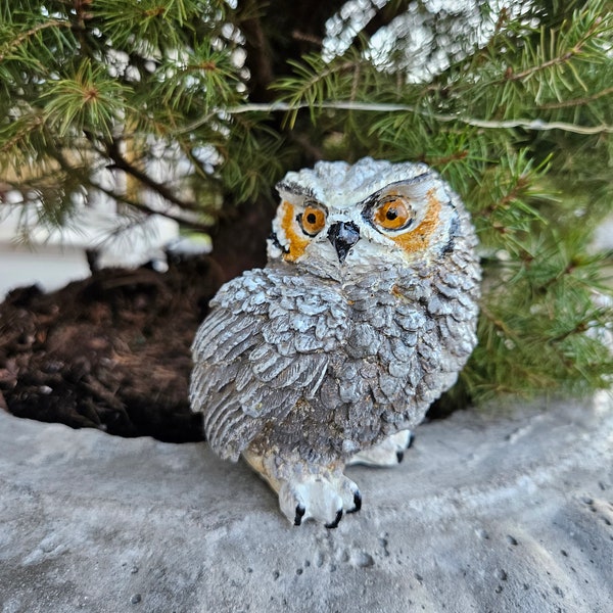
Judging from the image, how far is the spot at pixel column 315, row 420 from the owl statue at pixel column 340, row 329? Roughly is fine.
=> 1 inch.
Judging from the image, how far is the spot at pixel column 368, row 14 from the spot at pixel column 132, row 57? Roughly is fine.
=> 4 inches.
Could you figure out which of the spot at pixel column 132, row 57 and the owl statue at pixel column 340, row 329 is farther away?
=> The spot at pixel column 132, row 57.
Which of these is closer to the viewer: the spot at pixel column 315, row 420 or the spot at pixel column 536, row 430?
=> The spot at pixel column 315, row 420.
